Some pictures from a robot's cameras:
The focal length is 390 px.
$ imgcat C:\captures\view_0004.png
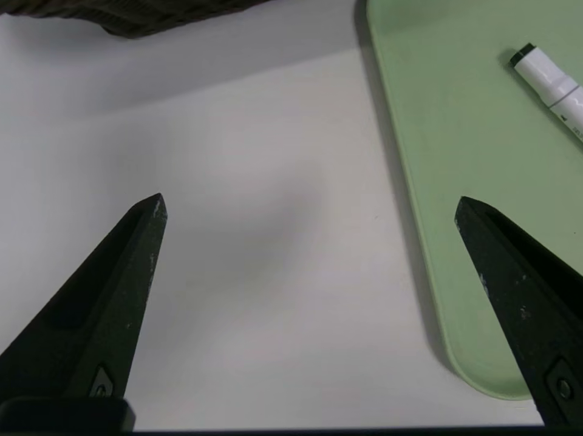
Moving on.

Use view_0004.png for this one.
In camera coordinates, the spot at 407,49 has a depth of 25.0 cm.
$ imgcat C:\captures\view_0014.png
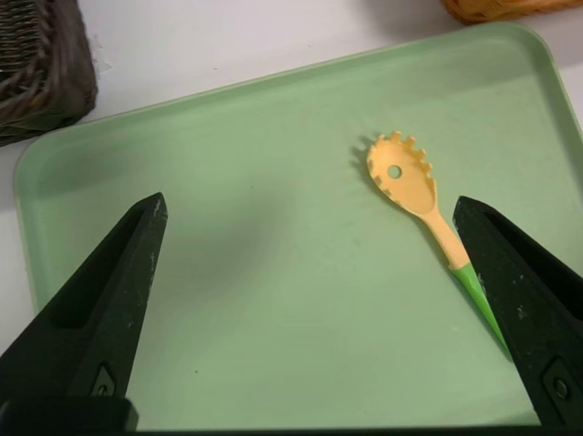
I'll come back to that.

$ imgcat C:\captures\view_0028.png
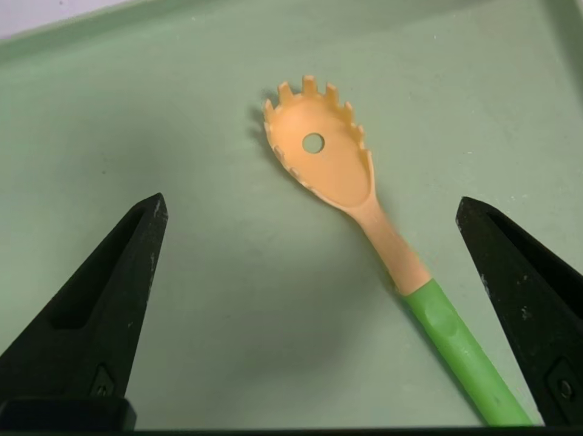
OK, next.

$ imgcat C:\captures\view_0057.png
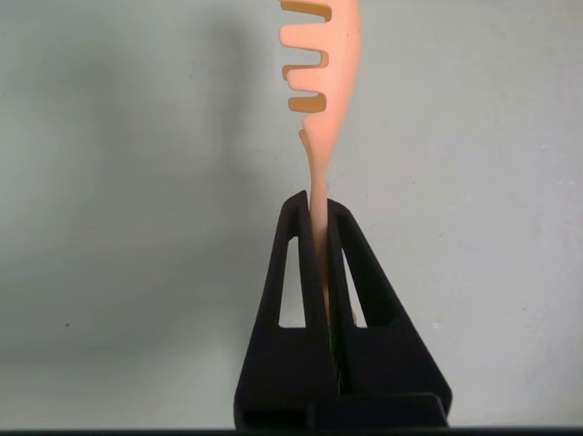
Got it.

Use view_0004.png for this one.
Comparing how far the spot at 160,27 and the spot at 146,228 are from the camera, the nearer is the spot at 146,228.
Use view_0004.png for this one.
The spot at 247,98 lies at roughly 26.4 cm from the camera.
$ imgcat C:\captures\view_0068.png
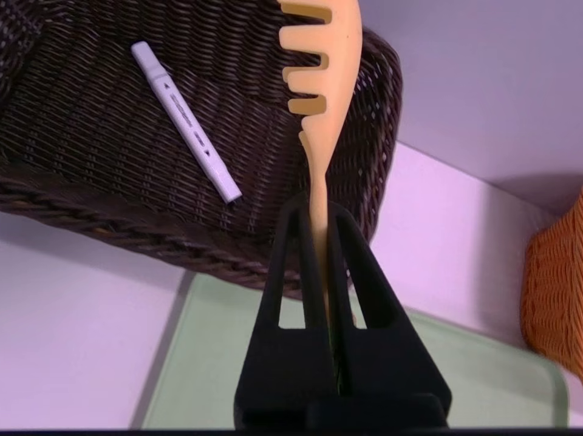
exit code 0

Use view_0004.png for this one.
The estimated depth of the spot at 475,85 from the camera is 24.2 cm.
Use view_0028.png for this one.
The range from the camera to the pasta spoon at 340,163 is 17.2 cm.
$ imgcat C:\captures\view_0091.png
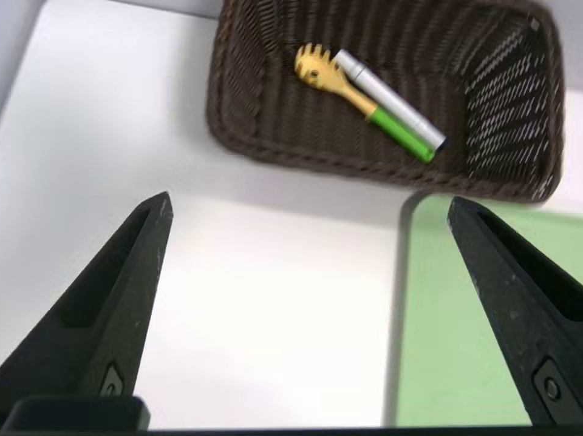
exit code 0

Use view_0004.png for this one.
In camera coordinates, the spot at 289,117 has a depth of 25.8 cm.
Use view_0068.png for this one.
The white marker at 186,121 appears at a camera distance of 30.6 cm.
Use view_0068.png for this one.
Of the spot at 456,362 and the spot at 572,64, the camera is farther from the spot at 456,362.
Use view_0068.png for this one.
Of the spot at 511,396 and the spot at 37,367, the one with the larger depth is the spot at 511,396.
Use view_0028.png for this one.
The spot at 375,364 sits 16.4 cm from the camera.
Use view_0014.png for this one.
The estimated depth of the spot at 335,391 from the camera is 25.1 cm.
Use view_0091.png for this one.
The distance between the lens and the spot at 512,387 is 37.4 cm.
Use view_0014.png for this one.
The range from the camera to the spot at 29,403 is 5.7 cm.
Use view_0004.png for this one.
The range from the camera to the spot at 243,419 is 24.3 cm.
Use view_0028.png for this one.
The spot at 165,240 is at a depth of 17.5 cm.
